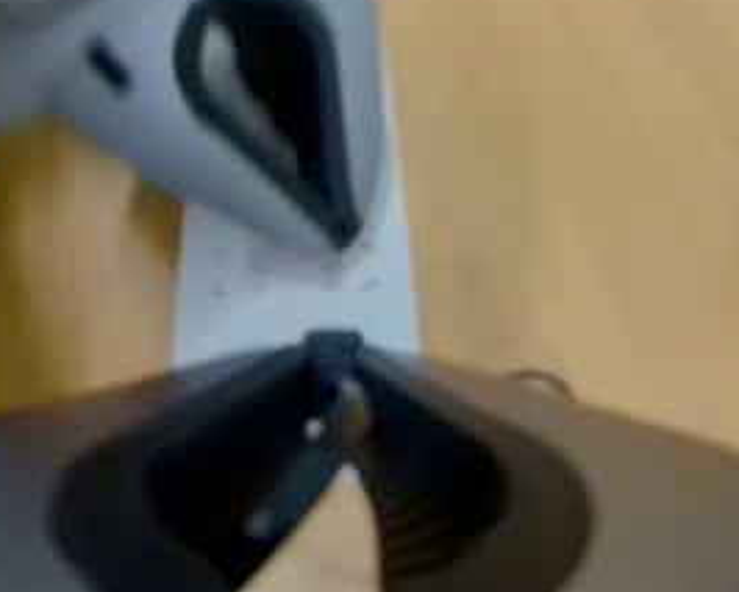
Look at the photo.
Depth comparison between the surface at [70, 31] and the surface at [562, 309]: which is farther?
surface at [562, 309]
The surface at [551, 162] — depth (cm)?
19.9
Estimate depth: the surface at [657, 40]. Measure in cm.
21.8
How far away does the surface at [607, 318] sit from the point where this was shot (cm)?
19.1
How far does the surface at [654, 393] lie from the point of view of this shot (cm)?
18.9
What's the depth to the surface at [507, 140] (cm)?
19.9
